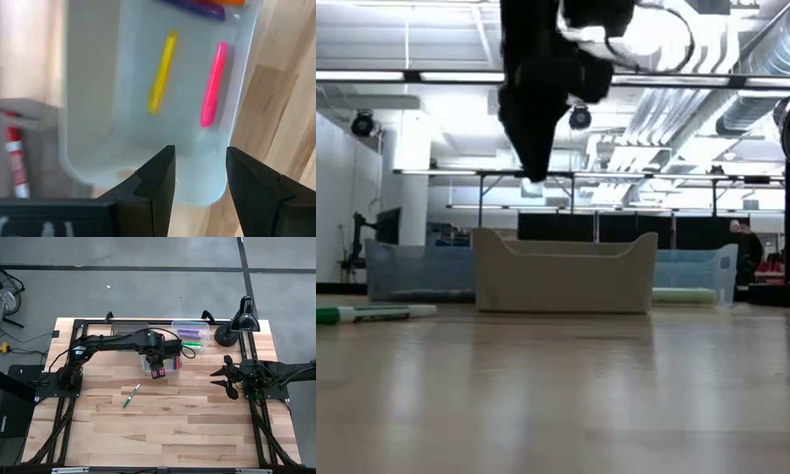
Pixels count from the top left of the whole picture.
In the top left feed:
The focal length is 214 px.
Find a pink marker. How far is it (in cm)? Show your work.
Location: (213, 83)
Opposite edges: (205, 127), (222, 42)
Apparent size = √((222 − 205)² + (127 − 42)²) = 87 px
Physical size ≈ 8.8 cm
Distance = focal length × physical size ÷ apparent size = 214 × 8.8 ÷ 87 = 21.6 cm
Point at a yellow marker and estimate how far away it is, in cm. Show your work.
Location: (162, 71)
Opposite edges: (150, 112), (175, 31)
Apparent size = √((175 − 150)² + (112 − 31)²) = 85 px
Physical size ≈ 8.9 cm
Distance = focal length × physical size ÷ apparent size = 214 × 8.9 ÷ 85 = 22.4 cm
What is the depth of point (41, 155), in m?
0.27
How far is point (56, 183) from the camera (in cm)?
27.6
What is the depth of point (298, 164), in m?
0.23
